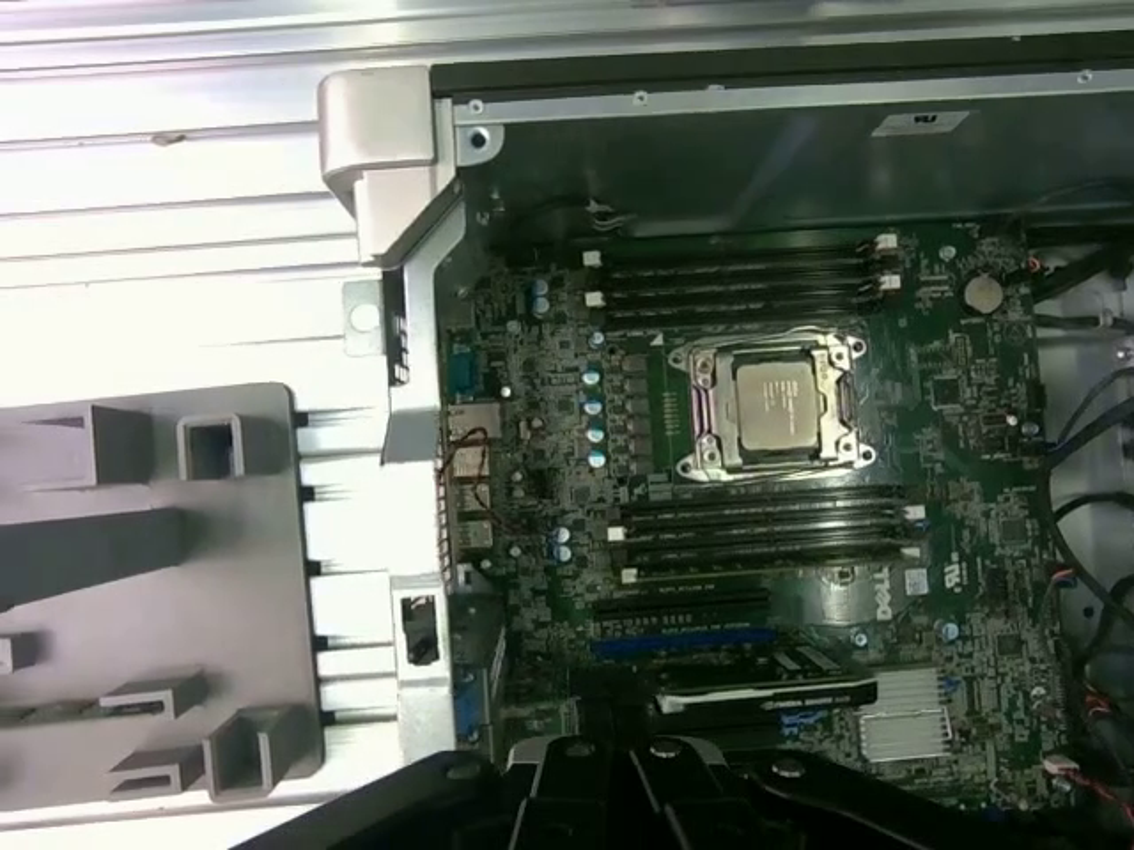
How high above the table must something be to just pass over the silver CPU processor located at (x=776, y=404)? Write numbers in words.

two centimetres

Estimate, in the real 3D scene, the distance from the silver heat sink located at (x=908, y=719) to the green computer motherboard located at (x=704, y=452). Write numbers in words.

seventeen centimetres

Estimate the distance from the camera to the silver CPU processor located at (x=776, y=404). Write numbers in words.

thirty-five centimetres

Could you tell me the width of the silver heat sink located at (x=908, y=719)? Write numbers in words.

five centimetres

